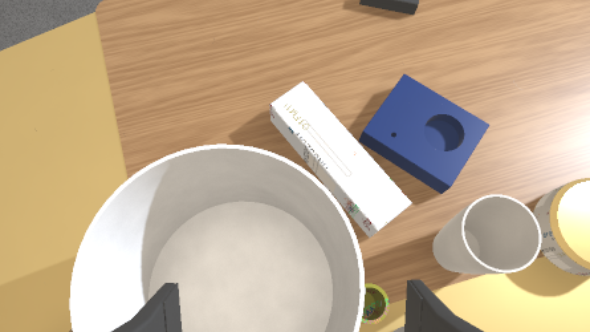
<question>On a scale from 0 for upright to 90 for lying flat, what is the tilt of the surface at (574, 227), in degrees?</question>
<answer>Approximately 90°</answer>
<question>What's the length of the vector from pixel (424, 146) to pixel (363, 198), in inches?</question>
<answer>Approximately 3.3 inches</answer>
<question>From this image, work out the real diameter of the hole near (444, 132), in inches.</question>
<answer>Approximately 1.5 inches</answer>
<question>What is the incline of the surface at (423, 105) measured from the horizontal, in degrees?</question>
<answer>Approximately 0°</answer>
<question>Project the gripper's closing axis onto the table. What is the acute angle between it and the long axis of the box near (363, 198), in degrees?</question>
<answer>Approximately 53°</answer>
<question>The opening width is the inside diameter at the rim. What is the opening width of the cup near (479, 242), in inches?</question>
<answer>Approximately 2.2 inches</answer>
